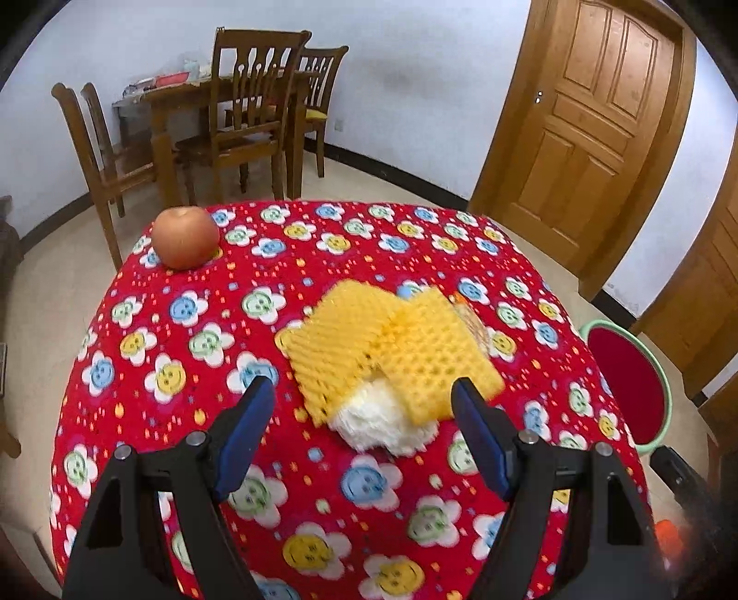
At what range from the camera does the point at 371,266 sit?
0.298 m

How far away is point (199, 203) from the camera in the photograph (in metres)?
1.370

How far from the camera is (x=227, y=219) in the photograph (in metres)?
0.326

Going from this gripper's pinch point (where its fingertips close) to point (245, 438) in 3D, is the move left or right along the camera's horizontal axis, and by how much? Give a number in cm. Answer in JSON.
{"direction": "left", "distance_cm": 3.9}

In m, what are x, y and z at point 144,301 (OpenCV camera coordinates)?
(-0.218, -0.004, 0.217)

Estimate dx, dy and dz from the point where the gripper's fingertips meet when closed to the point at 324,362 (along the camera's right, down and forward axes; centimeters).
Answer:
(-2.4, -0.1, 3.3)

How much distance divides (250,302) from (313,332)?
8.9 cm

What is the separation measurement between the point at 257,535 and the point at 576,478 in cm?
16.4

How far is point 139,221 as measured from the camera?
3.975 ft

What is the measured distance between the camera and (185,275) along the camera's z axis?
24.9cm

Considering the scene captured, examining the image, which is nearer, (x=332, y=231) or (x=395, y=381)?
(x=395, y=381)

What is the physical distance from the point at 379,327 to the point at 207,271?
20.2 cm

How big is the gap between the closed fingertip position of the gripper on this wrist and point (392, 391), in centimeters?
2.7

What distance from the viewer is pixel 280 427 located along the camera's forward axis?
17.1cm

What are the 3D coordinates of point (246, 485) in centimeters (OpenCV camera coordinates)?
(-7.4, 11.1, 13.9)

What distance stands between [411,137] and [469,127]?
40.4 cm

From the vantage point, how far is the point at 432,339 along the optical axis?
14.9 cm

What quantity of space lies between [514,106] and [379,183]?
1053mm

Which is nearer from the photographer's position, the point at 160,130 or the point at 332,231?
the point at 332,231

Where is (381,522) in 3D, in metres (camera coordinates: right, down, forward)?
(0.010, 0.131, 0.135)

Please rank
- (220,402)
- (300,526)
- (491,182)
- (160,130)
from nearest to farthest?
1. (300,526)
2. (220,402)
3. (160,130)
4. (491,182)

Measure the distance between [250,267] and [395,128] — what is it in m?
1.759

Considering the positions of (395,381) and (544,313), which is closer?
(395,381)

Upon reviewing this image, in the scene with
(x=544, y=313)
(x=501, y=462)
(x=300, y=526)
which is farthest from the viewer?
(x=544, y=313)

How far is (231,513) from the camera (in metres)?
0.122

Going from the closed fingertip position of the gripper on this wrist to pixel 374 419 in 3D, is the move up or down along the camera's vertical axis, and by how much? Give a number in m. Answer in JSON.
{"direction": "down", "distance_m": 0.027}

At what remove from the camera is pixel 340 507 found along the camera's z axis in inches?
5.52
